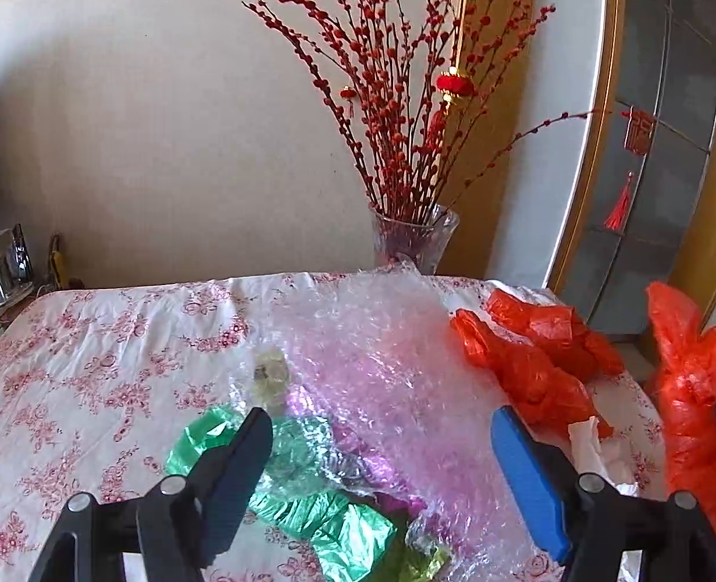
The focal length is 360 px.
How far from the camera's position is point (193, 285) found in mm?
349

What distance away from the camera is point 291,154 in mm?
707

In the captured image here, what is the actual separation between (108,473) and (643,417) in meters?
0.435

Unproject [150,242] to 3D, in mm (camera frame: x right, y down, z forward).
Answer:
(-517, -131, 782)

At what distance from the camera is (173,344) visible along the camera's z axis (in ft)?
0.919

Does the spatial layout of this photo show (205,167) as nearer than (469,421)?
No

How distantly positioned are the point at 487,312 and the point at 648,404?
197 mm

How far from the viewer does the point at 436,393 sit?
169mm

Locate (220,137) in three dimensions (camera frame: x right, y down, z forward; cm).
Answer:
(-29.4, -33.0, 67.5)

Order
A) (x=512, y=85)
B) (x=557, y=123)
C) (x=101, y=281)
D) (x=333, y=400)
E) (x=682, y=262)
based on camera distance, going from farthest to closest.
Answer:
(x=682, y=262) > (x=101, y=281) > (x=557, y=123) > (x=512, y=85) > (x=333, y=400)

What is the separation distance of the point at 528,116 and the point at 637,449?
2.342ft

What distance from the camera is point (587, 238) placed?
1161 mm

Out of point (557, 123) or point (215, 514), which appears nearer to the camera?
point (215, 514)

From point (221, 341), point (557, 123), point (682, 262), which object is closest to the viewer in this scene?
point (221, 341)

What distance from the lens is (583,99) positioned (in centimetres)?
63.3

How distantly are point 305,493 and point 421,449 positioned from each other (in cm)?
6.1

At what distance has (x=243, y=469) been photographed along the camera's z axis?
0.272ft

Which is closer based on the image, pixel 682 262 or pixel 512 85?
pixel 512 85

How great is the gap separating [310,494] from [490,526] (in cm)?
8.7

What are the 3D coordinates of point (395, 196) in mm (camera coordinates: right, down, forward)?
(51, -132, 486)

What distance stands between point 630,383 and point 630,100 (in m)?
1.207

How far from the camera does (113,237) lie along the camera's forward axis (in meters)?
0.765

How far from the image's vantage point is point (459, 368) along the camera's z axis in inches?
7.41
